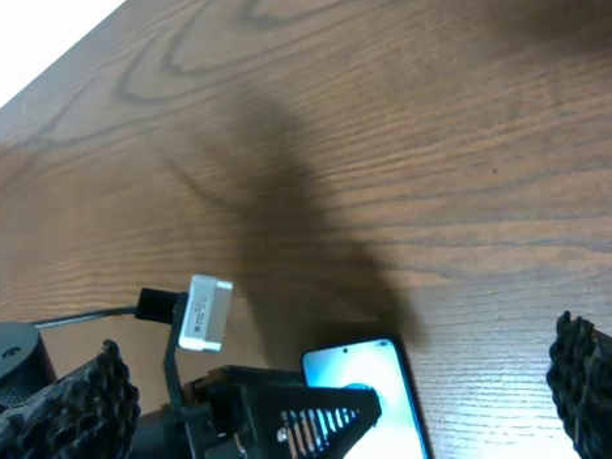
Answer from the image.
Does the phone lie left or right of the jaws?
Right.

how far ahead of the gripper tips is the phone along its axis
That'd be 0.155 m.

